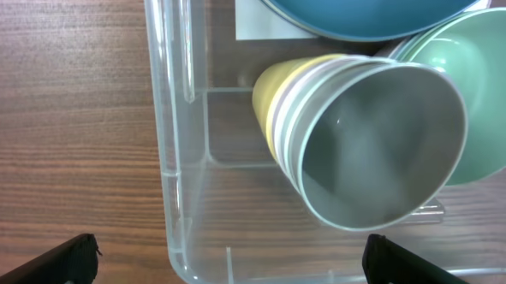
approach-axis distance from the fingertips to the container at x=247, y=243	159 mm
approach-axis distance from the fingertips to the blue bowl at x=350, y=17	157 mm
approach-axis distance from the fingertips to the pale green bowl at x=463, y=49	157 mm
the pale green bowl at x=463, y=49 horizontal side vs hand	Right
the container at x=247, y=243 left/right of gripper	Right
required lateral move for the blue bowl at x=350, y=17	Right
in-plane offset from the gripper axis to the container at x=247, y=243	Right 18 mm / down 155 mm
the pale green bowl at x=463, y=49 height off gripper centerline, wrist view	Up 48 mm
